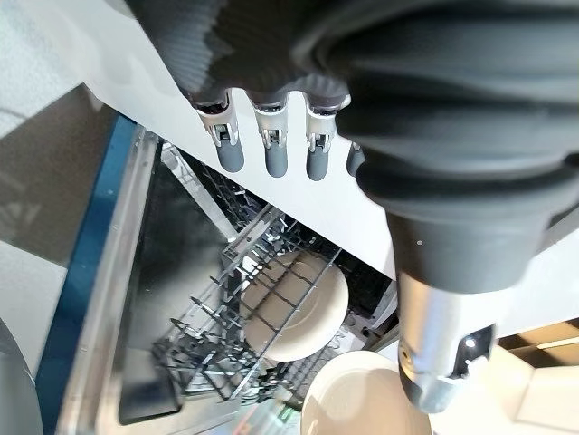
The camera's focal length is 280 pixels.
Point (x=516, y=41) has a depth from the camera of 3.9 cm.
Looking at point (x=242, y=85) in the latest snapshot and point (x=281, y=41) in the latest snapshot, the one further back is point (x=242, y=85) in the latest snapshot.
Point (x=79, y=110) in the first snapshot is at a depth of 54.2 cm.
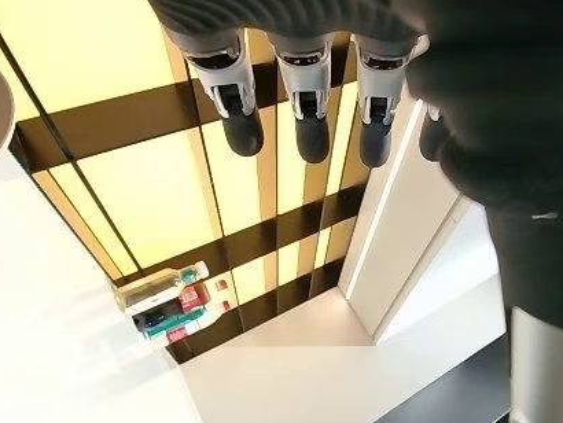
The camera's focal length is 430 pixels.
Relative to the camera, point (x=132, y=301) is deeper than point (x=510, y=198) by 88.9 cm.
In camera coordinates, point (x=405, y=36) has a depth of 10.8 cm.
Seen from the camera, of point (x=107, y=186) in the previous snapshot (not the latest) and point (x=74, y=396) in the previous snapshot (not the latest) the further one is point (x=107, y=186) in the previous snapshot (not the latest).
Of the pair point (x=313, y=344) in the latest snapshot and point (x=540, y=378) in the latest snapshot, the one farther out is point (x=313, y=344) in the latest snapshot.
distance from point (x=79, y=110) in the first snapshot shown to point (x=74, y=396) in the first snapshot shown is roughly 51.5 cm
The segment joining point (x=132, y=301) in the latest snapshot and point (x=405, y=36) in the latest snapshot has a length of 93.7 cm.
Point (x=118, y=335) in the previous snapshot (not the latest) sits 32.4 cm from the camera.
